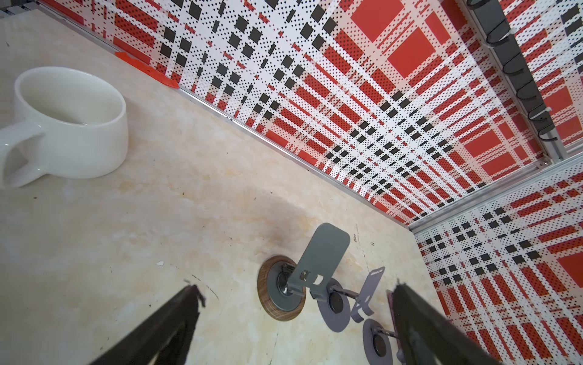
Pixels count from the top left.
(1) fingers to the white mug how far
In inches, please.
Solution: 10.4 in
